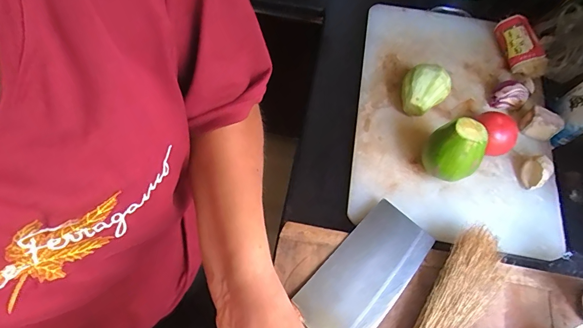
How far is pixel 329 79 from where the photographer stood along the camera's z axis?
812mm

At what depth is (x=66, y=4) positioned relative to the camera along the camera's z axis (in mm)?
177

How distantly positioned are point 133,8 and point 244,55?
129 millimetres

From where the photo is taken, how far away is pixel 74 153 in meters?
0.208

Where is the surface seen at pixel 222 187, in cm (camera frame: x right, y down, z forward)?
(-5.6, 1.9, 30.6)

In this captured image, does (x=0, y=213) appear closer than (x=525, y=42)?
Yes

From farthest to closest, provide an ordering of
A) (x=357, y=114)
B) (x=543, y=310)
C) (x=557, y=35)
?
1. (x=557, y=35)
2. (x=357, y=114)
3. (x=543, y=310)

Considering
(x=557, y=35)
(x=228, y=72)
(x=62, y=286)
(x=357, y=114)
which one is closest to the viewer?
(x=62, y=286)

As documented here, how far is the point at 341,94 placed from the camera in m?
0.769

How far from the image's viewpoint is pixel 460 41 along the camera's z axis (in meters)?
0.800

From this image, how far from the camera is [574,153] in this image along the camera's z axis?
0.668 metres

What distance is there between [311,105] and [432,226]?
340 mm

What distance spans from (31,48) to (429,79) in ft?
1.997

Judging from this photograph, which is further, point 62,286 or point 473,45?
point 473,45

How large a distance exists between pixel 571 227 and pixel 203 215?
647 millimetres

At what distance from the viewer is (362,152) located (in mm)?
663

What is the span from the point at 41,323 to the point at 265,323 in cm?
15.4

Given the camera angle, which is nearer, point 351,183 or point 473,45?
point 351,183

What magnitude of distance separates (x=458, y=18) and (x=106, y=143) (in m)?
0.842

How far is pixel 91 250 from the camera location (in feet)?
0.808

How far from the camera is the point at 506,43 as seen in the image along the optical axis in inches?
31.23

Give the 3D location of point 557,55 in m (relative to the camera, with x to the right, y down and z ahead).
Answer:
(0.552, -0.226, 0.786)

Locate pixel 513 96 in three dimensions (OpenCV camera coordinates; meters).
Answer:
(0.403, -0.122, 0.688)
